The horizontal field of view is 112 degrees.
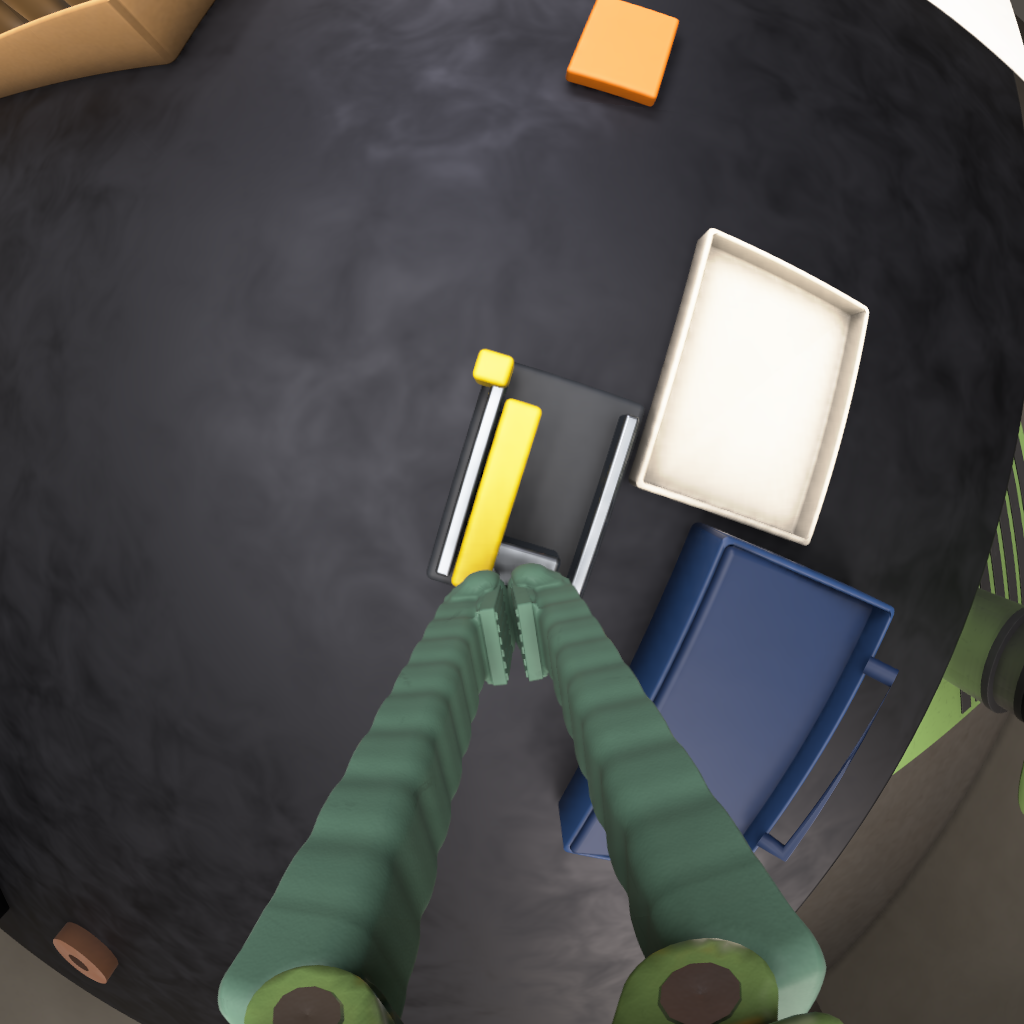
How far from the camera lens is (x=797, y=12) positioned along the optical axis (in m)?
0.243

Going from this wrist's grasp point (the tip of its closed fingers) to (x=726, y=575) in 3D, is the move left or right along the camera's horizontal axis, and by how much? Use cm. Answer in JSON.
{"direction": "right", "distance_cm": 11.0}

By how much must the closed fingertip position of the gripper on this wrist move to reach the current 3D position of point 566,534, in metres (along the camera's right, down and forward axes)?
(0.030, -0.033, 0.058)

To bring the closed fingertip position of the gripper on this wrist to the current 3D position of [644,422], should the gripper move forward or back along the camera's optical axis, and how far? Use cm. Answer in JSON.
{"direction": "forward", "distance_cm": 6.6}

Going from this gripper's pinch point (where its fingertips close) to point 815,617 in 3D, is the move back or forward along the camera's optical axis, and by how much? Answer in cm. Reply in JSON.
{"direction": "forward", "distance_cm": 3.9}

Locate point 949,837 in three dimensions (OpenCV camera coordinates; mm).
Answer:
(1782, 1326, 1306)

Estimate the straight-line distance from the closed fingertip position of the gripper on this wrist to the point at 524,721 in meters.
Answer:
0.130

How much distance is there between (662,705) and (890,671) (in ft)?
0.496

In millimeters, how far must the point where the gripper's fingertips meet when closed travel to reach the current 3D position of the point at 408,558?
99

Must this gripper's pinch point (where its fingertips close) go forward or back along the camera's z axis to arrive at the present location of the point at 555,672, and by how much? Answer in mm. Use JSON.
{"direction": "back", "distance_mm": 67}

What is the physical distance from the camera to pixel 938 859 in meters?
1.301

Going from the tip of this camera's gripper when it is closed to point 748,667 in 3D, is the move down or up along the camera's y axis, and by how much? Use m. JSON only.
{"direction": "down", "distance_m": 0.042}

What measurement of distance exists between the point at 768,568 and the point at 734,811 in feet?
0.582

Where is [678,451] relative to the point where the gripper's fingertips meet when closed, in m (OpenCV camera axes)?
(0.097, -0.081, 0.064)

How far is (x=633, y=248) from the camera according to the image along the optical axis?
280 mm

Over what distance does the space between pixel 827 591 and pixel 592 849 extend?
21.2cm

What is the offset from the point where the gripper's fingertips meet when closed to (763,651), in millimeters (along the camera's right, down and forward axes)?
(142, 33, 37)

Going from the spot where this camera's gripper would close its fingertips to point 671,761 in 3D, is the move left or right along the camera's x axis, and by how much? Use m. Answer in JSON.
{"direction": "right", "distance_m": 0.030}

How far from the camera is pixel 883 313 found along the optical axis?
0.283m

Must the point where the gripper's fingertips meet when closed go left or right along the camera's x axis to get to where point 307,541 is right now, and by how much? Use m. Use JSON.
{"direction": "left", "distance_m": 0.125}
